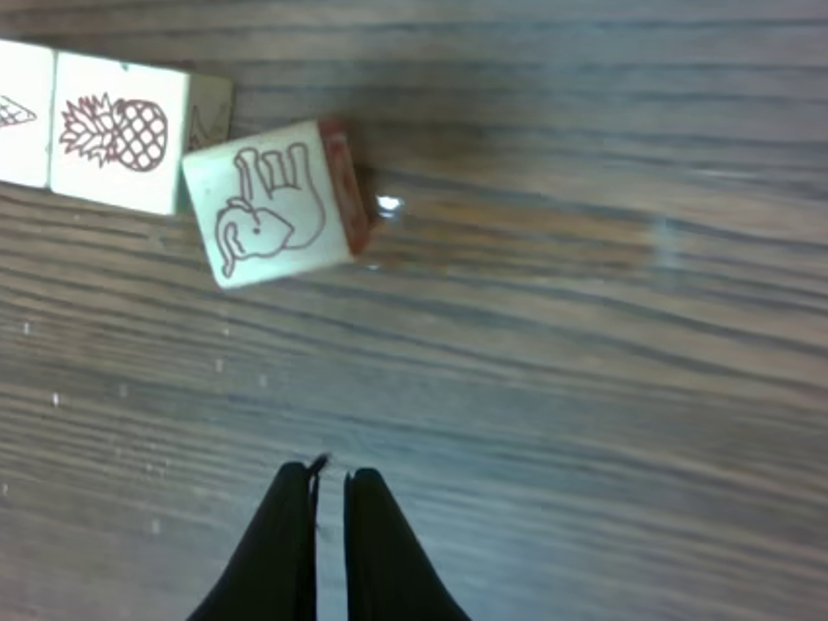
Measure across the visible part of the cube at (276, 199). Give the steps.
Actual span ≈ 2.9 cm
Opposite edges: (260, 136), (296, 271)
Span in pixels = √((296 − 260)² + (271 − 136)²) = 140 px
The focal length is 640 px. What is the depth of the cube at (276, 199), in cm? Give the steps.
Distance from the camera = focal length × actual span / span in pixels = 640 × 2.9 / 140 = 13.3 cm
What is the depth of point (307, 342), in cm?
16.9
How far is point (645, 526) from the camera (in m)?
0.163
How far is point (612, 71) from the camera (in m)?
0.142
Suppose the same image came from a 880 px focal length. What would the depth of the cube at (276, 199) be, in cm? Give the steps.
Distance from the camera = focal length × actual span / span in pixels = 880 × 2.9 / 140 = 18.2 cm
